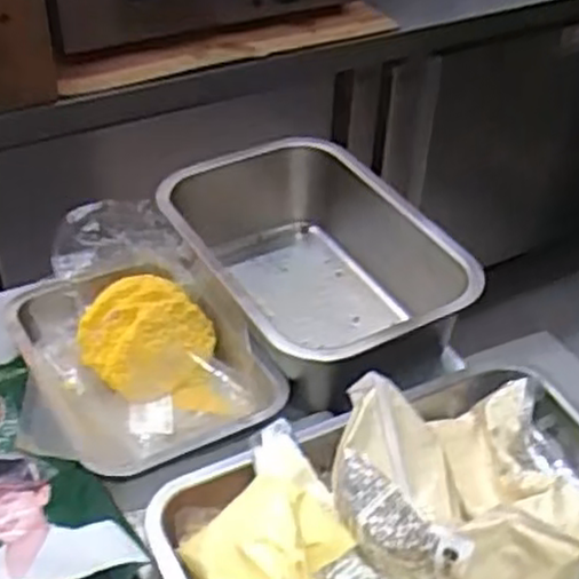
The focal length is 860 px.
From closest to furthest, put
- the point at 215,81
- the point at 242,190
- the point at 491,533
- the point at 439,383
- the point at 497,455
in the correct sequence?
the point at 491,533 < the point at 497,455 < the point at 439,383 < the point at 242,190 < the point at 215,81

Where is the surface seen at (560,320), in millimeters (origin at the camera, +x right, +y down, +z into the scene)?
(577, 69, 1820)

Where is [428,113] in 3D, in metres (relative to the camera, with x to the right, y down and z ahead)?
(0.230, -0.287, 1.441)

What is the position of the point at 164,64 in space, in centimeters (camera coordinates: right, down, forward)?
(-16.6, -29.5, 116.6)

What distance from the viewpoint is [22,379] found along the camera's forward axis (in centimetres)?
73.2

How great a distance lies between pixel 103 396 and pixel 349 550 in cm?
28.0

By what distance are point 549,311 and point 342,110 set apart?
0.755 metres

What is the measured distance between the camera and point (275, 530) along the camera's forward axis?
0.539 m

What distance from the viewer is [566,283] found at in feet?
6.126

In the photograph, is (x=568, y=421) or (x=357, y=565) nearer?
(x=357, y=565)

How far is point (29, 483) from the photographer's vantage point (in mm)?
629

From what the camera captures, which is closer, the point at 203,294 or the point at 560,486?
the point at 560,486

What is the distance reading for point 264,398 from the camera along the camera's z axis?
736 millimetres

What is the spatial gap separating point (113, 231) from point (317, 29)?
2.011ft

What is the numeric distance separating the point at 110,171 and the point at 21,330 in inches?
18.92

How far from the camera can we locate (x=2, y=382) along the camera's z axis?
73.4 cm

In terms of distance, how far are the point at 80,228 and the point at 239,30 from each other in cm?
50.2

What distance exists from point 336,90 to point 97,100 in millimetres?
352

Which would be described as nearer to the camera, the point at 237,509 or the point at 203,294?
the point at 237,509

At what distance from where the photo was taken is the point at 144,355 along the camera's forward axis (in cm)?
75.3

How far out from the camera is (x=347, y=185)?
35.38 inches

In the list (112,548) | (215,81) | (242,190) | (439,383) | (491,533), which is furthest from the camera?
(215,81)

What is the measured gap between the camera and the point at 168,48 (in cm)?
118.3
